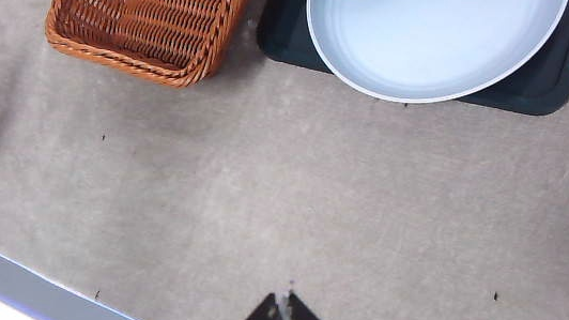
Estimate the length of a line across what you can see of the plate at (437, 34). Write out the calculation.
Real span ≈ 18.2 cm
Opposite edges: (309, 29), (553, 29)
Apparent span = 553 − 309 = 244 px
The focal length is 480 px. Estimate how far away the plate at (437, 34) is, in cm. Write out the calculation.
Distance from the camera = focal length × real span ÷ apparent span = 480 × 18.2 ÷ 244 = 35.8 cm
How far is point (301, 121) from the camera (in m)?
0.427
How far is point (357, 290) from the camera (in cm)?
38.3
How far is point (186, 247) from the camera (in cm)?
44.1
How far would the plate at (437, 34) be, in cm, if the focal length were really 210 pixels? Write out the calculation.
Distance from the camera = focal length × real span ÷ apparent span = 210 × 18.2 ÷ 244 = 15.7 cm
